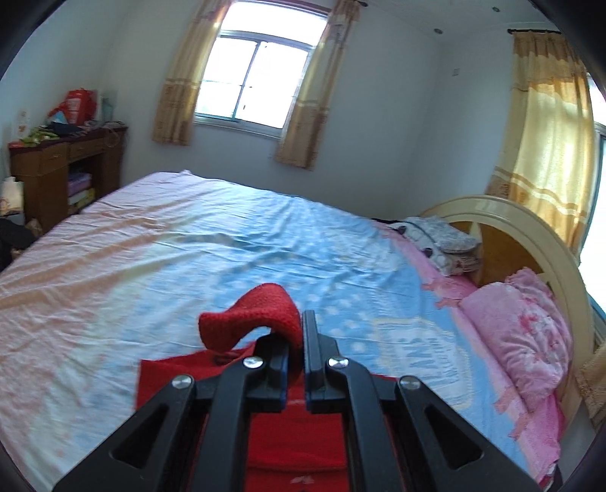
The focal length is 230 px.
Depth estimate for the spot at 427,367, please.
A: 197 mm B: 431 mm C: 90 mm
B
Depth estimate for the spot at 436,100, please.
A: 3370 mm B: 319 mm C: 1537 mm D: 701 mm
C
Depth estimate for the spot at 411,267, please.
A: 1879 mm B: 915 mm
B
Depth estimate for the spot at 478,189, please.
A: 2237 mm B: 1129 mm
B
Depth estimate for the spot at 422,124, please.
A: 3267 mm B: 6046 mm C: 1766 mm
C
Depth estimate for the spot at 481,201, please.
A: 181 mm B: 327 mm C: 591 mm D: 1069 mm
D
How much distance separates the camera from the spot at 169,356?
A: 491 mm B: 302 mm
B
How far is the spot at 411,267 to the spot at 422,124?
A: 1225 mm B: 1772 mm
B
